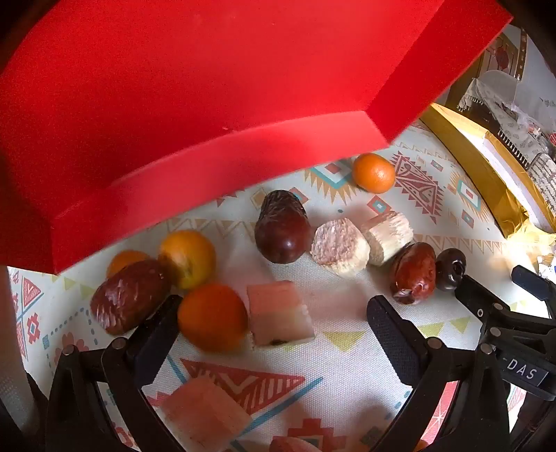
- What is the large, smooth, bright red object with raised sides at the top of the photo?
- A red tray or box
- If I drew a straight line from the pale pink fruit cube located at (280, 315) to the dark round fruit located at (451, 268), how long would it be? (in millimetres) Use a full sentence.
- The straight-line distance between the pale pink fruit cube located at (280, 315) and the dark round fruit located at (451, 268) is 108 mm.
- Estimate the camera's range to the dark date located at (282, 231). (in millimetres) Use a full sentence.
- The scene depth at the dark date located at (282, 231) is 110 mm.
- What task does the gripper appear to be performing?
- Picking up or sorting small food-like items
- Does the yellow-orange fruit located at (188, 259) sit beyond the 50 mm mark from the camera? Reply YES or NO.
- YES
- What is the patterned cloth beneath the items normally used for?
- It is normally used to cover and protect a table or similar surface.
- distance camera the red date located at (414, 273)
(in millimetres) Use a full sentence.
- The picture puts the red date located at (414, 273) at a depth of 94 mm.
